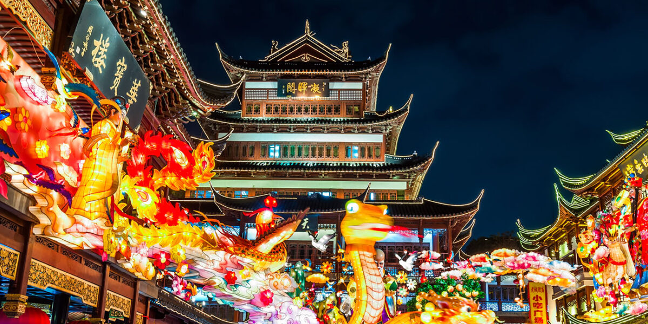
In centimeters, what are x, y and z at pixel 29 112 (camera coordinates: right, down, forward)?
(-285, -48, 500)

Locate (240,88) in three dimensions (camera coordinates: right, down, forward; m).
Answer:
(-4.56, -3.97, 28.06)

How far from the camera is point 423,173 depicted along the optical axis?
85.7ft

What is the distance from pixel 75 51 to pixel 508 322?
75.4ft

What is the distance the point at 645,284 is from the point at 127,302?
46.1 ft

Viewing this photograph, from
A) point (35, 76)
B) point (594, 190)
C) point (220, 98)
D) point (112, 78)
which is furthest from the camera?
point (594, 190)

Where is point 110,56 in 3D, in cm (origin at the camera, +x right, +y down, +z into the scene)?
(-325, -161, 788)

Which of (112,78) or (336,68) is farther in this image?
(336,68)

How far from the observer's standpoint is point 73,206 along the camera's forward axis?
201 inches

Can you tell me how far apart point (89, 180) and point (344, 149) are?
71.8 feet

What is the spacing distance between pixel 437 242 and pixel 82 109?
17533 millimetres

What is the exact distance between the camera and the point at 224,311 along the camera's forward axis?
20.8 metres

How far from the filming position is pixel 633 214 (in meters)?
15.8

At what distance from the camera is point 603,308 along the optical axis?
17688 mm

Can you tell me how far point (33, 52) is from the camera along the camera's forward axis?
21.9 ft

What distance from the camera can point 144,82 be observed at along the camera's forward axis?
9.06 m

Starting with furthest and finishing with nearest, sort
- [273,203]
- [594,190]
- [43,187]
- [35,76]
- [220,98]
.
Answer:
[594,190]
[220,98]
[273,203]
[35,76]
[43,187]

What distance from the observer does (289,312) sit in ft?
40.5

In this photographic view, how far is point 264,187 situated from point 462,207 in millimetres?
9576

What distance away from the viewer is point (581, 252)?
17.5 meters

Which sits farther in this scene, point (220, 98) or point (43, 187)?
point (220, 98)

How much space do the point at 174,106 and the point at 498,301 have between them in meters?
19.4

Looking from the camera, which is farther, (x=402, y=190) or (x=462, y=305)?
(x=402, y=190)
